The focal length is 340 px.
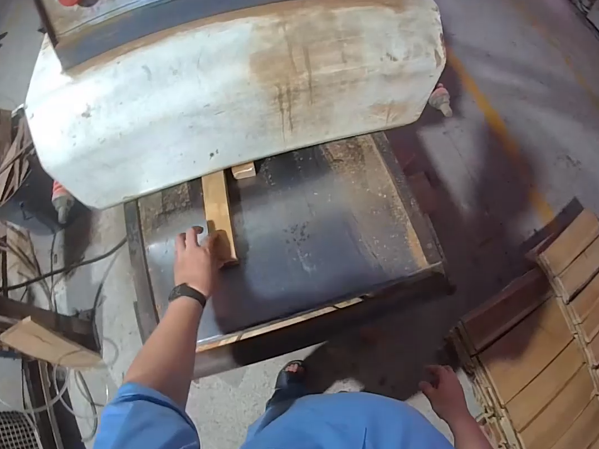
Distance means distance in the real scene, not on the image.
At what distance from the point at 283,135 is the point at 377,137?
321 mm

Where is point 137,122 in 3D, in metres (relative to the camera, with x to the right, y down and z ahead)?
(-0.250, -0.160, 0.473)

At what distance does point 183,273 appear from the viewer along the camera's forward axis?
0.588m

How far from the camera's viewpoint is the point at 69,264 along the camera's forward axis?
1592mm

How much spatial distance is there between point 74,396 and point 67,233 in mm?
899

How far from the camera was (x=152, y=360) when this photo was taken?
1.376ft

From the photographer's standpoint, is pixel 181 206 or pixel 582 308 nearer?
pixel 181 206

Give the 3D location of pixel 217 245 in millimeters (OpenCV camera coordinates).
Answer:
(-168, 42, 692)

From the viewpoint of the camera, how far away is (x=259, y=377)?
4.529ft

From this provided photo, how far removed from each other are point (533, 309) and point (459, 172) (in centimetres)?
92.7

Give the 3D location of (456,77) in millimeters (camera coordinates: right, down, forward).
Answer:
(1019, -995, 1958)

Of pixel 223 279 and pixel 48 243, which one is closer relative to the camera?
pixel 223 279

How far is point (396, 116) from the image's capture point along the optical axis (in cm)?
70.5

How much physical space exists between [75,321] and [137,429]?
1.453 metres

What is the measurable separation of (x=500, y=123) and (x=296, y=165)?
1.832 m

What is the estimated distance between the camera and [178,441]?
0.911ft

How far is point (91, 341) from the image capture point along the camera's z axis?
1.427m

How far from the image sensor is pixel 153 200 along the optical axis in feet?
2.564

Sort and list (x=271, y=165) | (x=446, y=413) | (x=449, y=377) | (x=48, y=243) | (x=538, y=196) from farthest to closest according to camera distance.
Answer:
(x=538, y=196) → (x=48, y=243) → (x=271, y=165) → (x=449, y=377) → (x=446, y=413)

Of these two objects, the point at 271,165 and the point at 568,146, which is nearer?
the point at 271,165

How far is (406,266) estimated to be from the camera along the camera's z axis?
740 mm

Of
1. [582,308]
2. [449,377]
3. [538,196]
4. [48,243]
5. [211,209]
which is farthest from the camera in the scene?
[538,196]

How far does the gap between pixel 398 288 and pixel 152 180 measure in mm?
567
